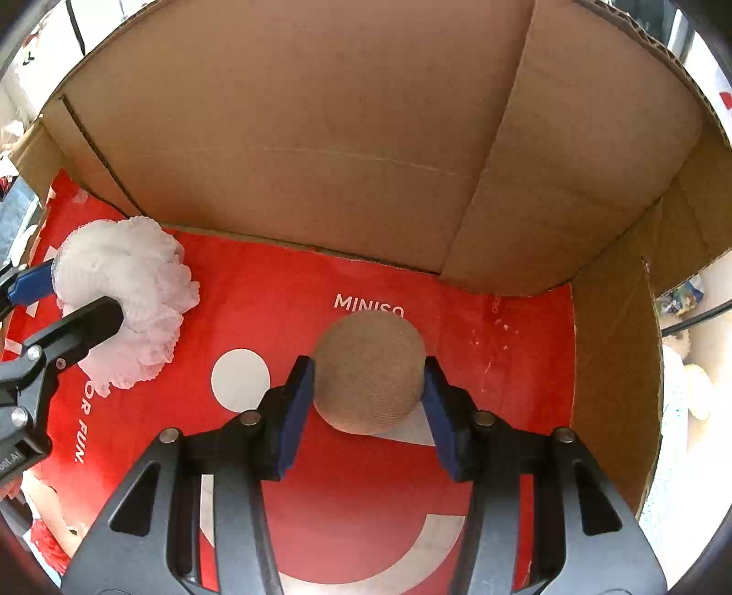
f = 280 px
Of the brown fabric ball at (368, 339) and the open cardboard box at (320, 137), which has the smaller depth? The open cardboard box
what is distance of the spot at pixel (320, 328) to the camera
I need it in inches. 5.4 inches
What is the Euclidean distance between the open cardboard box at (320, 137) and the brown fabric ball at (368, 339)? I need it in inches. 3.3 inches
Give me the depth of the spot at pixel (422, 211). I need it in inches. 4.3 inches
